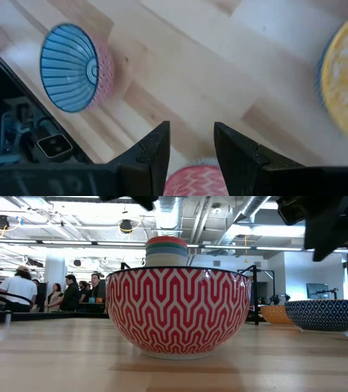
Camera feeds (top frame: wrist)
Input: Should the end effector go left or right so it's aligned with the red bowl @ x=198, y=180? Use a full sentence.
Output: Relative to my fingers, the red bowl @ x=198, y=180 is on my right.
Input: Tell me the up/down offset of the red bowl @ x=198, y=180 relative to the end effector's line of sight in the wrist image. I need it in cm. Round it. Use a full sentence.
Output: In the wrist camera image, the vertical offset of the red bowl @ x=198, y=180 from the gripper's pointing line is 8 centimeters down.
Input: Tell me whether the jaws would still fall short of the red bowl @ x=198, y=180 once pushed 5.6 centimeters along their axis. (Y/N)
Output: N
